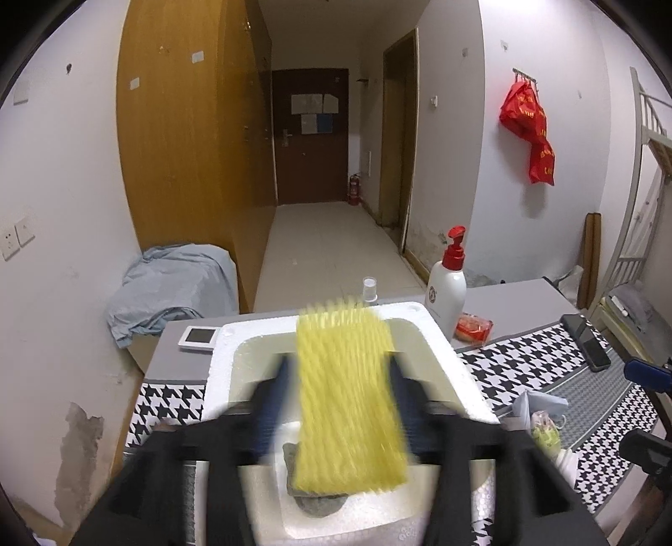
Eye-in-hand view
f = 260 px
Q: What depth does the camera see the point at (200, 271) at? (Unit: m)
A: It's roughly 1.043 m from the lens.
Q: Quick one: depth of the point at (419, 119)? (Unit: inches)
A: Its depth is about 60.8 in.
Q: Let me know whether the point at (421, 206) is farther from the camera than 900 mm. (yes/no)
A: Yes
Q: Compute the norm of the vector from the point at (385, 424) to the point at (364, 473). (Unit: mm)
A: Approximately 22 mm.
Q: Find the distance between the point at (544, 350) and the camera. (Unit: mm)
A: Estimated at 355 mm.
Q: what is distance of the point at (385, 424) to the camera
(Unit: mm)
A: Approximately 92 mm.
